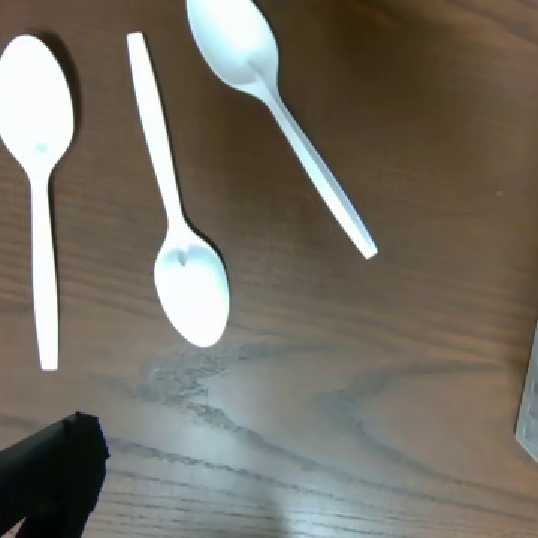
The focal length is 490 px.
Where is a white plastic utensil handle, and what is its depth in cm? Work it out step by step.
Location: (42, 230)
Opposite edges: (40, 172), (48, 369)
Span in pixels = sqrt((48 - 40)^2 + (369 - 172)^2) = 197 px
Actual span ≈ 10.4 cm
Distance = focal length * actual span / span in pixels = 490 * 10.4 / 197 = 25.9 cm
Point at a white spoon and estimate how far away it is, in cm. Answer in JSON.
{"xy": [230, 30], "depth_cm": 25.2}
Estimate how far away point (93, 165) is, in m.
0.254
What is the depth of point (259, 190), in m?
0.264
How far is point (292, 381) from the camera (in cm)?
27.3
